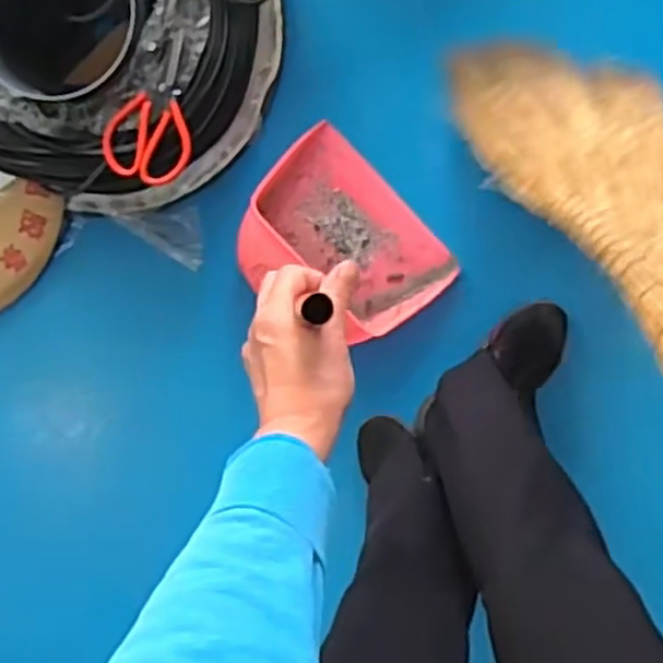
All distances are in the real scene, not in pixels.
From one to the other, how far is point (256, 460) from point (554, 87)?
715mm

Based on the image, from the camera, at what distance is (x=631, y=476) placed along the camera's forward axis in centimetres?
96.2

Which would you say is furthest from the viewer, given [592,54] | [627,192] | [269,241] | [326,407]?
[592,54]

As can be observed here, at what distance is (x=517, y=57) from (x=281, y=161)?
0.32m

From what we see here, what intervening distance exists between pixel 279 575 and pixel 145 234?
2.681ft

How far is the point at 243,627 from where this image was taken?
381mm

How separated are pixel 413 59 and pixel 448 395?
46.4 centimetres

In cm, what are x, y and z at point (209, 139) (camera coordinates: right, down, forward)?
(-14.6, -23.0, 99.6)

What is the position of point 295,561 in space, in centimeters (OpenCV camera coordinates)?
(-1.8, 11.3, 41.8)

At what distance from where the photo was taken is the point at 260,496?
441mm

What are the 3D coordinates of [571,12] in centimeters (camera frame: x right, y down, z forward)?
(40.7, -54.3, 146.2)

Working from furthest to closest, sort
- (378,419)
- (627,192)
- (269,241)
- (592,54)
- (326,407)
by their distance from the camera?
(592,54)
(378,419)
(269,241)
(627,192)
(326,407)

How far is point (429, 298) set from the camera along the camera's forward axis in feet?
3.69

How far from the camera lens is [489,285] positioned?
3.890 feet

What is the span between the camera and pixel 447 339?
119.7 cm

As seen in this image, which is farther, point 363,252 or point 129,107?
point 363,252

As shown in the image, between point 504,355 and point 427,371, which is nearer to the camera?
point 504,355

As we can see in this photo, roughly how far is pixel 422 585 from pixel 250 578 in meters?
0.43

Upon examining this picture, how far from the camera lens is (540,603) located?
0.70 meters

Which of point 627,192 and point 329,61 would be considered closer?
point 627,192

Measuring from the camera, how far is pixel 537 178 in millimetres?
955

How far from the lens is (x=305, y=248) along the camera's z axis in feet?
3.72

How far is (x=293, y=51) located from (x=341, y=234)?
0.25m
